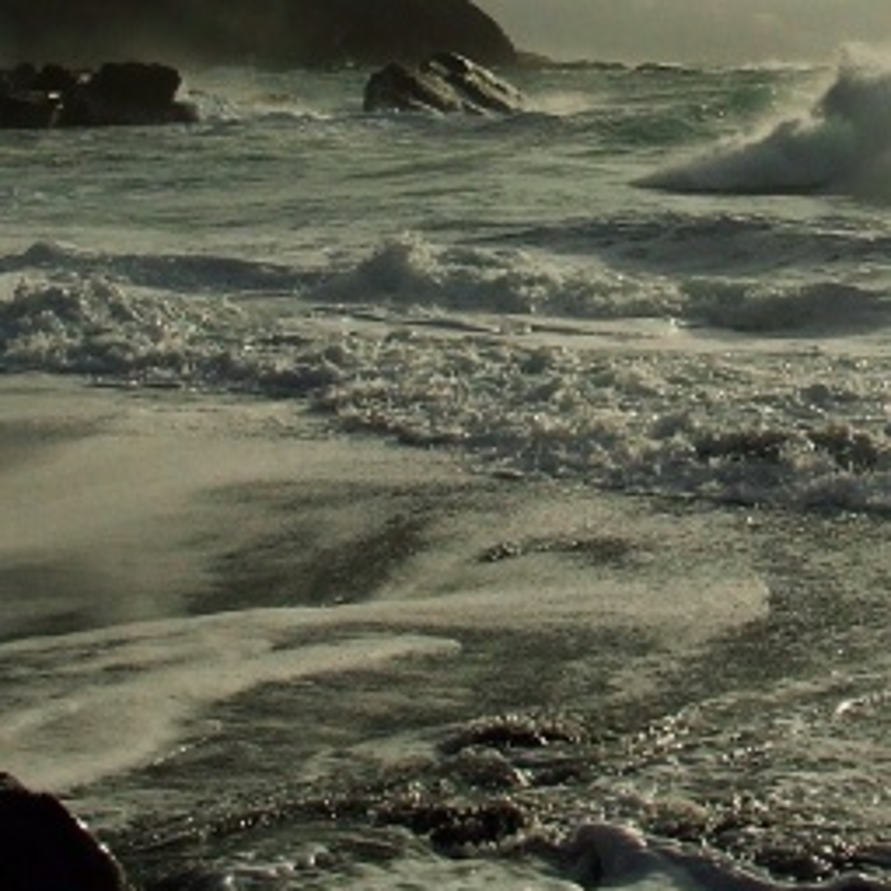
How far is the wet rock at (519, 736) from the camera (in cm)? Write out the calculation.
Edges: (443, 744), (580, 733)
Real span ≈ 30.1 cm
Span in pixels = √((580 − 443)² + (744 − 733)²) = 137 px
Focal length ≈ 2290 px
Distance from the camera = focal length × real span ÷ span in pixels = 2290 × 30.1 ÷ 137 = 503.1 cm
